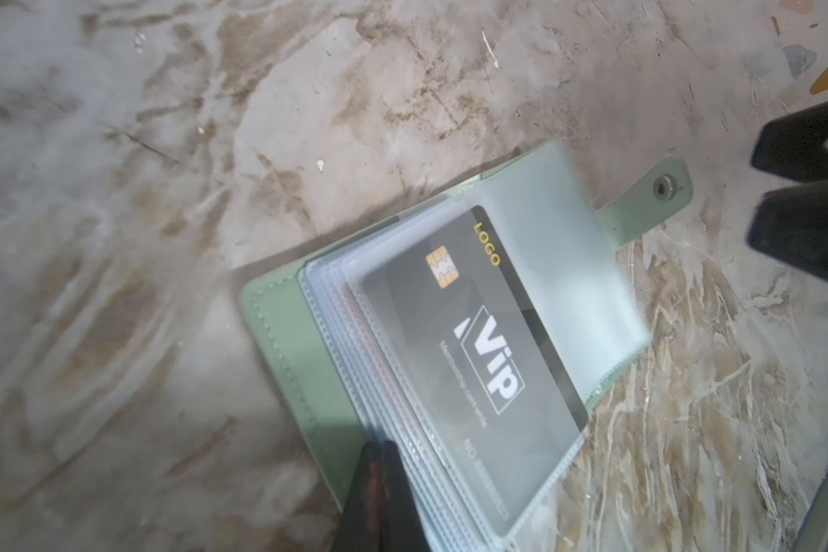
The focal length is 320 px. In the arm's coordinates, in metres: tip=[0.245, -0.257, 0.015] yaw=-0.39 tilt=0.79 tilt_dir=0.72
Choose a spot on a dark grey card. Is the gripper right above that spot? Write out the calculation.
Dark grey card: pixel (471, 357)
Where the gripper would land: (366, 461)
Gap right in the image ≈ 0.029 m
Gap up in the image ≈ 0.029 m
Image right, in the arm's axes = (cos(yaw), sin(yaw)) = (cos(-0.39), sin(-0.39)) = (0.925, -0.380)
Image up, in the arm's axes = (-sin(yaw), cos(yaw)) = (0.380, 0.925)
Move = gap right × image right + gap up × image up = 0.029 × (0.925, -0.380) + 0.029 × (0.380, 0.925) = (0.038, 0.016) m
New position = tip + move = (0.245, -0.257) + (0.038, 0.016) = (0.283, -0.241) m
Distance to move = √(0.038² + 0.016²) = 0.041 m
Lined up (within 0.02 m)? 0.041 ≥ 0.02, so no
